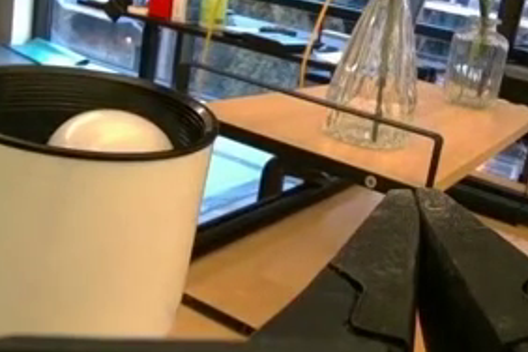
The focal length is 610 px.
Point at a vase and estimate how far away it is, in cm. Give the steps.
Location: (476, 68)
Endpoints: (450, 57), (503, 68)
Size in the image = sqrt((503 - 450)^2 + (68 - 57)^2) = 54 px
Physical size ≈ 6.0 cm
Distance = focal length * physical size / size in the image = 610 * 6.0 / 54 = 67.8 cm
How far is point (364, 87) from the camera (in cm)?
42.2
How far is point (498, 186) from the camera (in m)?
0.82
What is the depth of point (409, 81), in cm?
43.4
